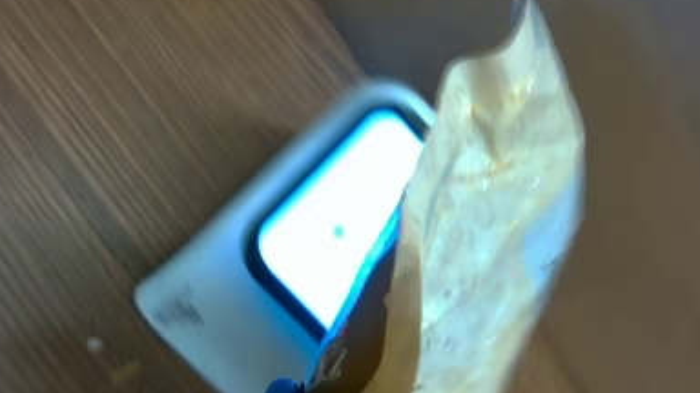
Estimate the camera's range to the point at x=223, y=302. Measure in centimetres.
20.0 centimetres

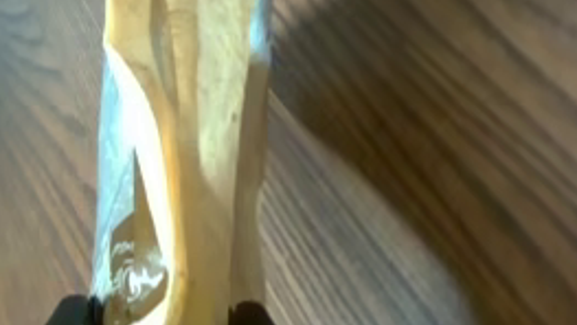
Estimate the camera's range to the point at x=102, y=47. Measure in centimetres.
33.3 centimetres

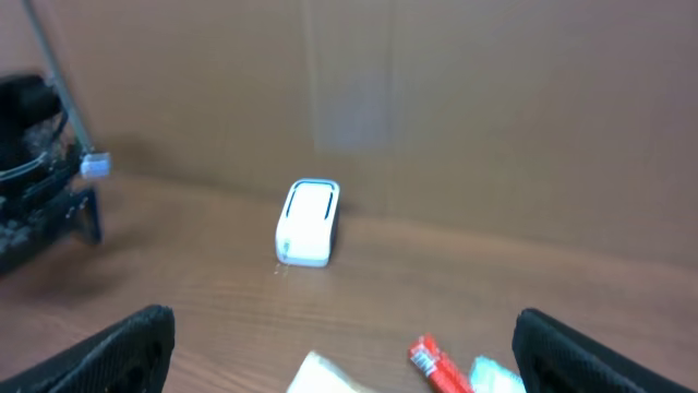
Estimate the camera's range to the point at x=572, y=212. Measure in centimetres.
57.2 centimetres

